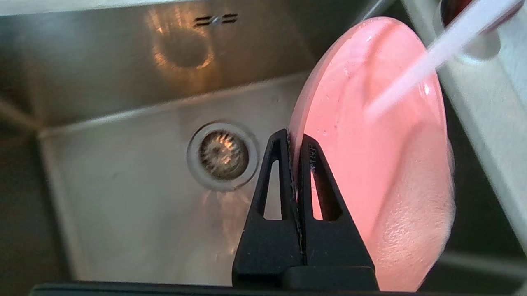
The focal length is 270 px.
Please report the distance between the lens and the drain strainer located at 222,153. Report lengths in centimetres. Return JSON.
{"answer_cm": 44.7}
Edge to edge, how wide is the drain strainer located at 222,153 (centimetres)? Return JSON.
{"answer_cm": 11.6}
